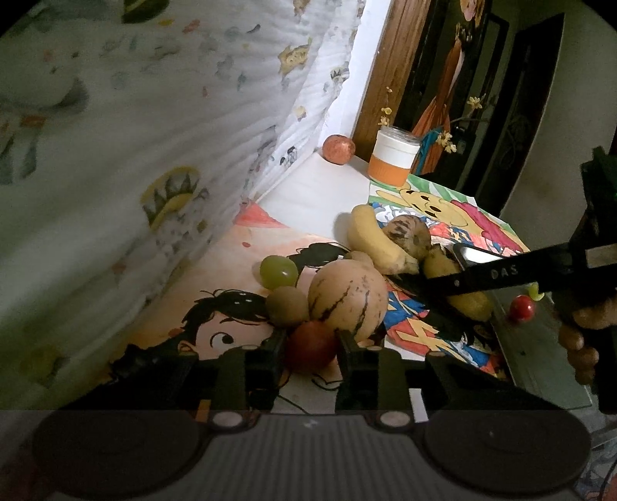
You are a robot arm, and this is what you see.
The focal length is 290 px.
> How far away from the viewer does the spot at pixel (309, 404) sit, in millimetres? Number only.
141
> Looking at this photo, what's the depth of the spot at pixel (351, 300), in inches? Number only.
6.4
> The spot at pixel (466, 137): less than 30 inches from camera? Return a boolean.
false
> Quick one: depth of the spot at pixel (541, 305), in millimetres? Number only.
294
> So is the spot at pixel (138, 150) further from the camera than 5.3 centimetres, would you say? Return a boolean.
true
